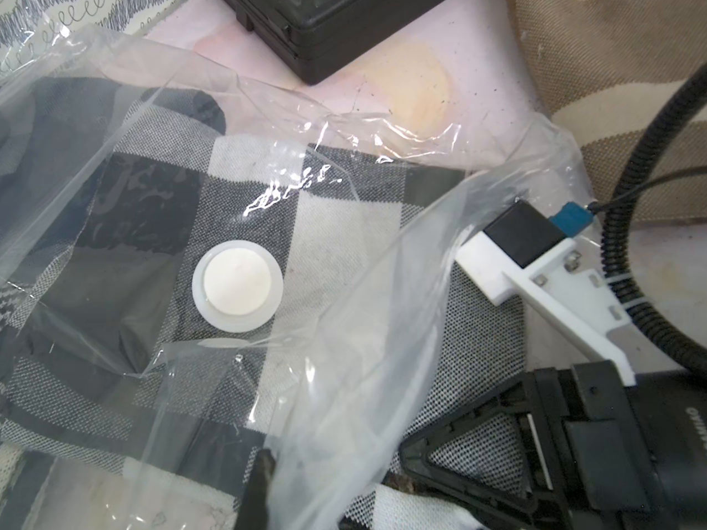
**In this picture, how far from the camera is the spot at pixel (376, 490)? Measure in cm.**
Roughly 21.5 cm.

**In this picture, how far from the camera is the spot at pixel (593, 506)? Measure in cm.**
Roughly 14.8 cm.

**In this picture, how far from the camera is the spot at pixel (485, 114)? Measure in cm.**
Roughly 33.0 cm.

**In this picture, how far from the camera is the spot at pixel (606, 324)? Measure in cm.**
Roughly 19.2 cm.

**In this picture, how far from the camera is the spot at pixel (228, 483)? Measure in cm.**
Roughly 21.9 cm.

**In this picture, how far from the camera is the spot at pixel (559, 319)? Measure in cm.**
Roughly 19.2 cm.

